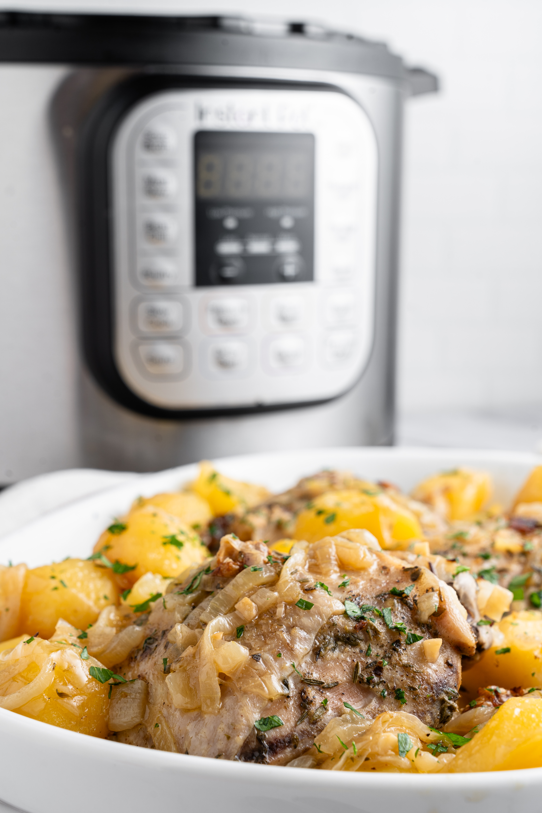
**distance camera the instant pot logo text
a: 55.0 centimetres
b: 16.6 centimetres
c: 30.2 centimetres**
a: 55.0 centimetres

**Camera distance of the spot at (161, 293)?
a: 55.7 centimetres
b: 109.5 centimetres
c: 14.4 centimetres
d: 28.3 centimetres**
a: 55.7 centimetres

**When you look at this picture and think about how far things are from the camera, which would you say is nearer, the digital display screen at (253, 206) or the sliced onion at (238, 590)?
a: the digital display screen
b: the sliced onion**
b: the sliced onion

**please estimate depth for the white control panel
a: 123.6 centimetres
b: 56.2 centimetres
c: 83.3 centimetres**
b: 56.2 centimetres

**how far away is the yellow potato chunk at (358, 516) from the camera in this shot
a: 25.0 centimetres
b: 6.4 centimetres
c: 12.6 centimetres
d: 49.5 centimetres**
d: 49.5 centimetres

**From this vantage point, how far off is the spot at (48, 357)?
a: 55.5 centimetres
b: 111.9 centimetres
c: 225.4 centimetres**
a: 55.5 centimetres

